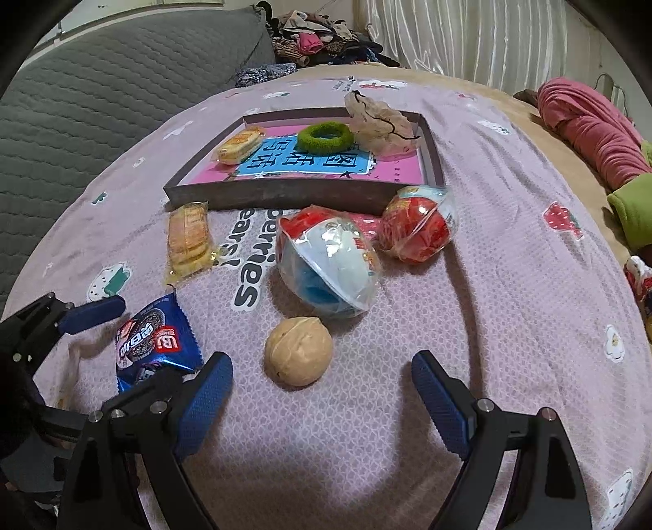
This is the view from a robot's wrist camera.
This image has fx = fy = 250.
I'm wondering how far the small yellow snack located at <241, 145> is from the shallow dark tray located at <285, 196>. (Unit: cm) Just about 14.0 centimetres.
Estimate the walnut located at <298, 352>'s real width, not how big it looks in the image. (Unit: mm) Best guess: 33 millimetres.
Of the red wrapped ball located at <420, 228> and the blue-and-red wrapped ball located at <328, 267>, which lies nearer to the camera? The blue-and-red wrapped ball, I think.
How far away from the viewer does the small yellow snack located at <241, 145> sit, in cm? Roughly 28.0 centimetres from the viewpoint.
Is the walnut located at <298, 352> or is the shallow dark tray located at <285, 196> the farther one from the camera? The shallow dark tray is farther.
